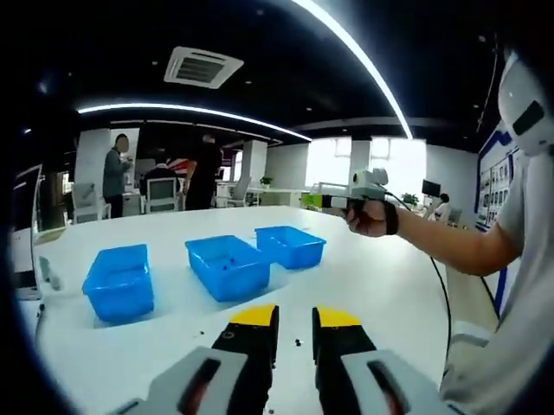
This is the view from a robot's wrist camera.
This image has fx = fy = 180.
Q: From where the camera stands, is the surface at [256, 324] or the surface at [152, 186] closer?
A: The surface at [256, 324] is nearer the lens.
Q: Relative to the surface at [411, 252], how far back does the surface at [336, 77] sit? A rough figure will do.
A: by 143 cm
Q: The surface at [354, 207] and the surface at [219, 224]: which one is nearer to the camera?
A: The surface at [354, 207] sits closer.
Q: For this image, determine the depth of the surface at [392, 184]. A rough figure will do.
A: The camera is 412 cm from the surface at [392, 184].
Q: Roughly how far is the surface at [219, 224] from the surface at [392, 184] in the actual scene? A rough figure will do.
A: It comes to 461 cm.
